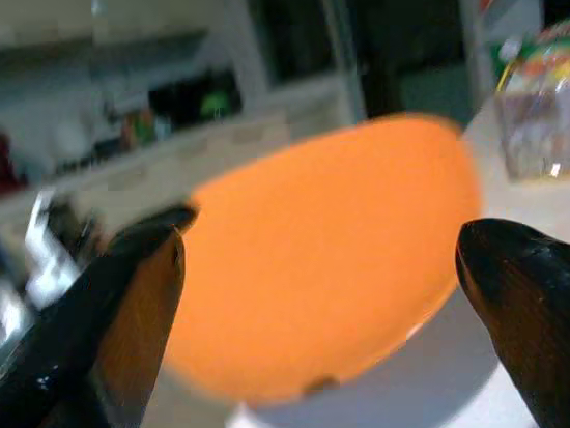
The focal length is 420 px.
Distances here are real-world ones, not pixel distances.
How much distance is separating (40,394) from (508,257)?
78mm

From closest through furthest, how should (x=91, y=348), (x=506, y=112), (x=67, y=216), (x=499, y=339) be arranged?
1. (x=91, y=348)
2. (x=499, y=339)
3. (x=67, y=216)
4. (x=506, y=112)

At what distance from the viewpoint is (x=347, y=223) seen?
278 millimetres

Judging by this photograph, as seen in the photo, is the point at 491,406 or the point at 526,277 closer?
the point at 526,277

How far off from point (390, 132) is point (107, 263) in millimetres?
262

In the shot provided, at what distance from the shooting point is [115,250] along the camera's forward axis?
8.0 cm

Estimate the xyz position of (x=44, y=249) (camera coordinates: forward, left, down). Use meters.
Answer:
(0.290, 0.166, 0.024)

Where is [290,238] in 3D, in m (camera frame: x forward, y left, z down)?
(0.296, -0.004, 0.018)

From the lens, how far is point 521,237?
80 mm

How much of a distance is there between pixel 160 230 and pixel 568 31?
604 millimetres

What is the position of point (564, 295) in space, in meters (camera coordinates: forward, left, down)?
(0.065, -0.044, 0.013)

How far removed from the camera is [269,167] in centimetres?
35.8

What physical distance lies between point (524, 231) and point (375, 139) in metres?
0.236

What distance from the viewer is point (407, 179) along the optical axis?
0.270 m

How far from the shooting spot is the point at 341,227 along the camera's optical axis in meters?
0.278

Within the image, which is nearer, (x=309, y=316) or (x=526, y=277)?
(x=526, y=277)

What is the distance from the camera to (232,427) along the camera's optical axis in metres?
0.281

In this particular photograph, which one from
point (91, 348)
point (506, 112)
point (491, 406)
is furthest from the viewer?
point (506, 112)

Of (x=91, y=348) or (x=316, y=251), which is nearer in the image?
(x=91, y=348)

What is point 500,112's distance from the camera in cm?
49.1

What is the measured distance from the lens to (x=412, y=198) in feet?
0.847

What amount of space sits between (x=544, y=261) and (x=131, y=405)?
0.244 ft

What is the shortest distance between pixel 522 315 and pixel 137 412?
2.78 inches
